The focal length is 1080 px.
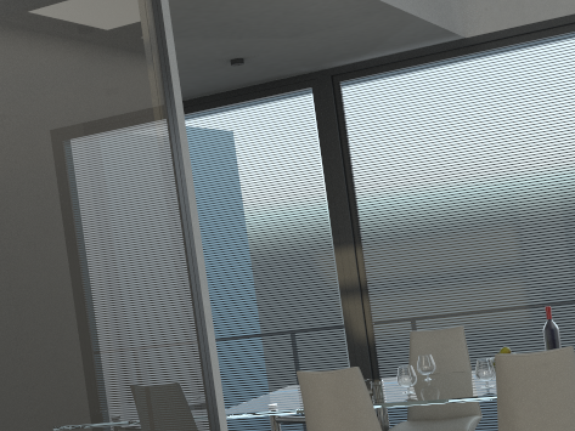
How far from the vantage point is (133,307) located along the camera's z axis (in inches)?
137

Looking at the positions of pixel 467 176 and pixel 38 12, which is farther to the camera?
pixel 467 176

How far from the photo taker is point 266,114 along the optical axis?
748cm

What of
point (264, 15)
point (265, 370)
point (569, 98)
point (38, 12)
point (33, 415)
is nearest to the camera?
point (33, 415)

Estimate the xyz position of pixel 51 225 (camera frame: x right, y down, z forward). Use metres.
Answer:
(-0.69, 0.03, 3.18)

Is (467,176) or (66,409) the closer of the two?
(66,409)

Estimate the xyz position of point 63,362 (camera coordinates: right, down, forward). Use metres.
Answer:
(-0.65, 0.43, 3.13)

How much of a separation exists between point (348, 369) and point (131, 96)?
1633 mm

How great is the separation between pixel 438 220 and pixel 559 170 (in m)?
0.83

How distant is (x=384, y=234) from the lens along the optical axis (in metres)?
7.13

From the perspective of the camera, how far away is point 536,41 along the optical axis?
666 cm

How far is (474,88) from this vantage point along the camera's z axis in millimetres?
6836

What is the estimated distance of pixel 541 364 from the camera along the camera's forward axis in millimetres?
4280

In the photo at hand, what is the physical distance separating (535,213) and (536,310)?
0.60m

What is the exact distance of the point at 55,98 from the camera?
3.29 meters

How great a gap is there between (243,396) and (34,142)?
4.68 m

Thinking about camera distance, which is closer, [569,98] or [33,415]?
[33,415]

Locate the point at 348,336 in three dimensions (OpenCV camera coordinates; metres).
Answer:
(0.41, 0.82, 7.23)

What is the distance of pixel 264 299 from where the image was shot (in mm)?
7502

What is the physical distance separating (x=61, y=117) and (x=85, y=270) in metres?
0.47

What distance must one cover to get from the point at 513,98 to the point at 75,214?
160 inches

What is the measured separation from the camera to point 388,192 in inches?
280

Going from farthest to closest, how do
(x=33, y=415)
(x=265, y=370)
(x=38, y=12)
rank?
1. (x=265, y=370)
2. (x=38, y=12)
3. (x=33, y=415)
